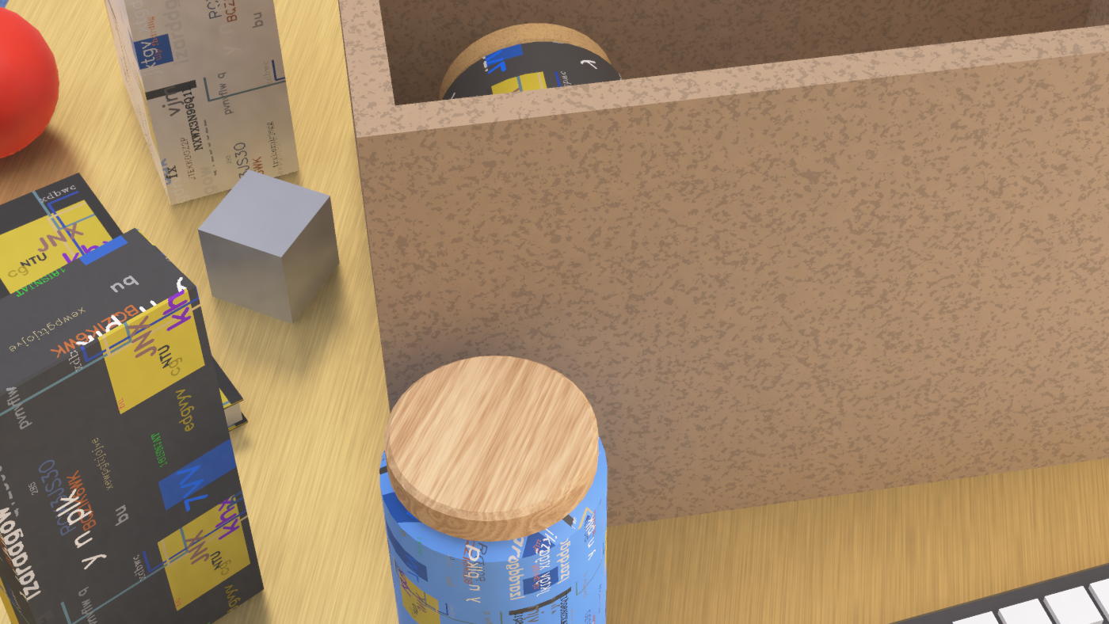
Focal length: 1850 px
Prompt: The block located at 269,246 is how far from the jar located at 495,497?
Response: The vector from the jar located at 495,497 to the block located at 269,246 has a length of 24.4 cm.

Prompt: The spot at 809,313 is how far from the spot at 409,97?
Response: The vector from the spot at 409,97 to the spot at 809,313 has a length of 29.0 cm.

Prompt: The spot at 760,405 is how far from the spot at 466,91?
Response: The vector from the spot at 466,91 to the spot at 760,405 has a length of 20.5 cm.

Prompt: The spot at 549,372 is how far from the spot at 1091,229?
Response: The vector from the spot at 1091,229 to the spot at 549,372 has a length of 20.3 cm.

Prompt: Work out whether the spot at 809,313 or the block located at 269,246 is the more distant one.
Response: Of the spot at 809,313 and the block located at 269,246, the camera is farther from the block located at 269,246.

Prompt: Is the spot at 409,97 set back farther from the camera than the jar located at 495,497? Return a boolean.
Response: true

